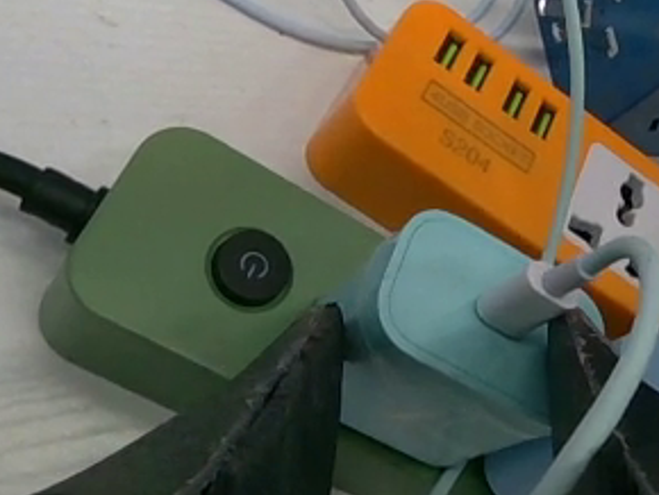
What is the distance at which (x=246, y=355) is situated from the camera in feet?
0.573

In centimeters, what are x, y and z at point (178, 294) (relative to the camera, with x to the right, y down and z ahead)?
(-2.7, 0.8, 17.4)

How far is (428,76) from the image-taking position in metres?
0.215

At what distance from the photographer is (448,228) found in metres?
0.150

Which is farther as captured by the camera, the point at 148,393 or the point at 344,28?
the point at 344,28

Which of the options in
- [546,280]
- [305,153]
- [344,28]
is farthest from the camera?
[344,28]

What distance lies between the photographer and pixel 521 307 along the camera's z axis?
0.137m

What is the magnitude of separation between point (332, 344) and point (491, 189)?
8.8 cm

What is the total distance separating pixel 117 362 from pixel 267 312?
30 mm

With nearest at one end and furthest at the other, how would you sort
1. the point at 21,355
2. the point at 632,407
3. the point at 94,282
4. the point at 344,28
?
the point at 632,407 → the point at 94,282 → the point at 21,355 → the point at 344,28

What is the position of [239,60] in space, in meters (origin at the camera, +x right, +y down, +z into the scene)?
(-0.022, -0.048, 0.233)

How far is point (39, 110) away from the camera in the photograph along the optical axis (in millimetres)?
208

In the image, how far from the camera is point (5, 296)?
192mm

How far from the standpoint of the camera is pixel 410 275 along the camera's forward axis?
14.4 centimetres

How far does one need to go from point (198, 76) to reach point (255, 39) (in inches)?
0.81

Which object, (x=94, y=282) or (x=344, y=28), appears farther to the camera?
(x=344, y=28)

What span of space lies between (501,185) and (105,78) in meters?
0.096

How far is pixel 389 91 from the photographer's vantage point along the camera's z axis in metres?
0.209

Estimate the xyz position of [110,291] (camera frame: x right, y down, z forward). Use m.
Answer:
(-0.038, 0.008, 0.170)

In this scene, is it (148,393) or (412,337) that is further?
(148,393)

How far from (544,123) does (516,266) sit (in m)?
0.089

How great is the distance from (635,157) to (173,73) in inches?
4.83

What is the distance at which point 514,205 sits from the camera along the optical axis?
211 mm
